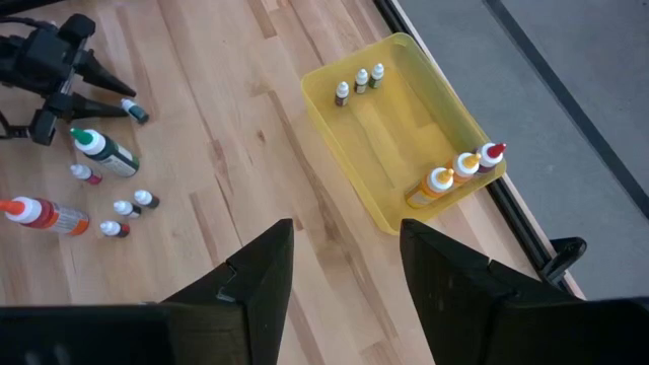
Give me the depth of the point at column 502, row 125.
1.492m
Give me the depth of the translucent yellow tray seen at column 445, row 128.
0.512m
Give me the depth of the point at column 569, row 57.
1.632m
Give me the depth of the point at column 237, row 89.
0.522m
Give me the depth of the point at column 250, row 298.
0.060m
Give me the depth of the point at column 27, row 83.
0.413m
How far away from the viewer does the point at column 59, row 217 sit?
0.394m
